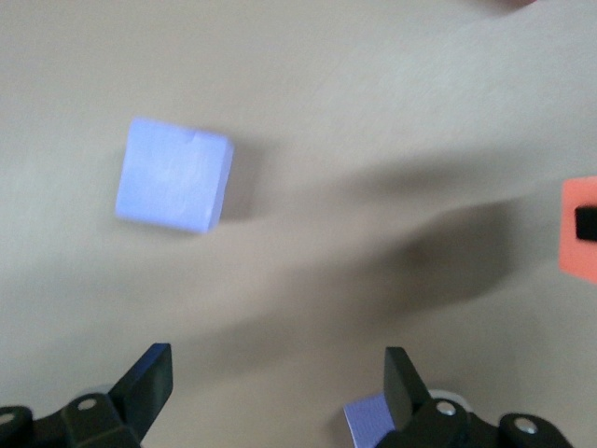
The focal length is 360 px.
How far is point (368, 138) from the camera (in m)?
0.29
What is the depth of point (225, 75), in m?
0.27
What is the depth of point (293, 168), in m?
0.29
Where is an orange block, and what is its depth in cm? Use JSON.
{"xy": [579, 191], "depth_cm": 23.8}
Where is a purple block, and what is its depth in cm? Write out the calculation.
Position in the image: (174, 167)
Endpoints: (165, 226), (183, 128)
Size in pixels = sqrt((183 - 165)^2 + (226 - 128)^2) = 100 px
Physical size: about 6.2 cm
Distance = focal length * physical size / size in pixels = 360 * 6.2 / 100 = 22.3 cm
